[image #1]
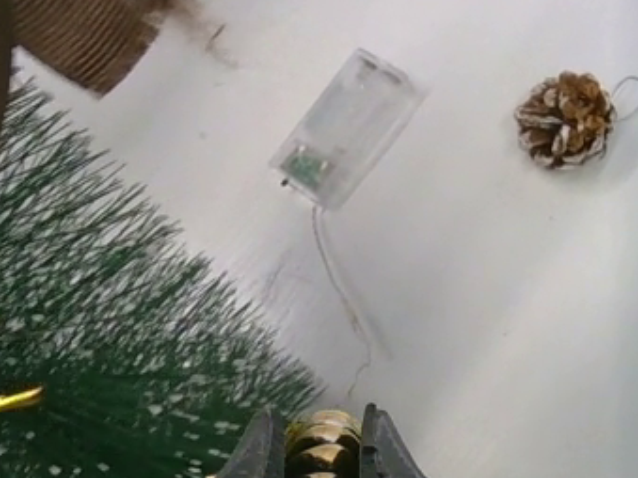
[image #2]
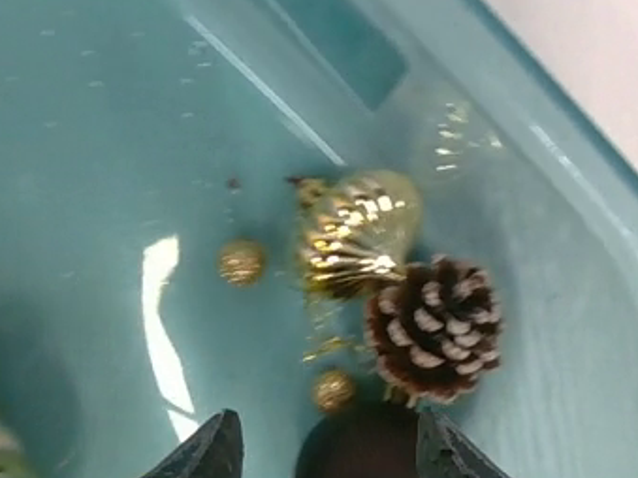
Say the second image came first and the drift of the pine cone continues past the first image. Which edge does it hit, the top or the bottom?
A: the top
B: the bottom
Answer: A
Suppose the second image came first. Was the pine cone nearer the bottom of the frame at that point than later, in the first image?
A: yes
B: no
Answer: A
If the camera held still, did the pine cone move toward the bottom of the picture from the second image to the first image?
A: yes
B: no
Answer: B
